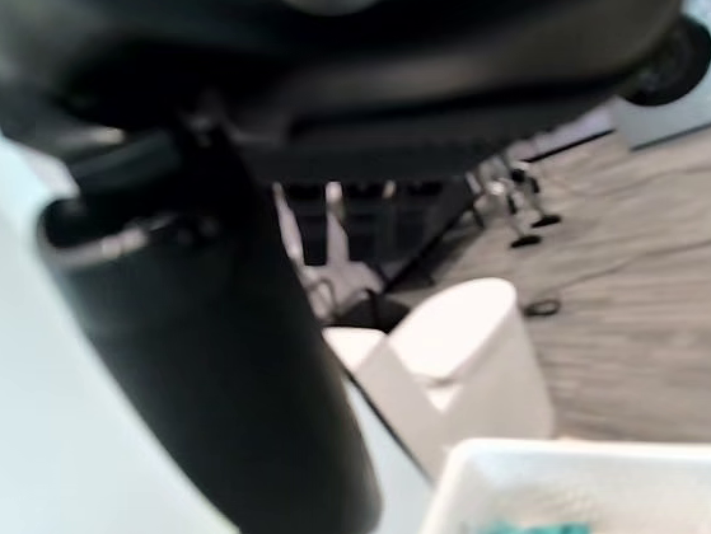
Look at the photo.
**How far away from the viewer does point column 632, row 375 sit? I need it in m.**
About 0.951 m.

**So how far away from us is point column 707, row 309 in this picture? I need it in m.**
Looks like 0.963 m.

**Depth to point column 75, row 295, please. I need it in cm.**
It's roughly 6.2 cm from the lens.

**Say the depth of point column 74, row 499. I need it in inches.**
The depth is 41.6 in.

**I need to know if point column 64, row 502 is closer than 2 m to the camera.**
Yes

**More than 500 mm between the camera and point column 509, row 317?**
Yes

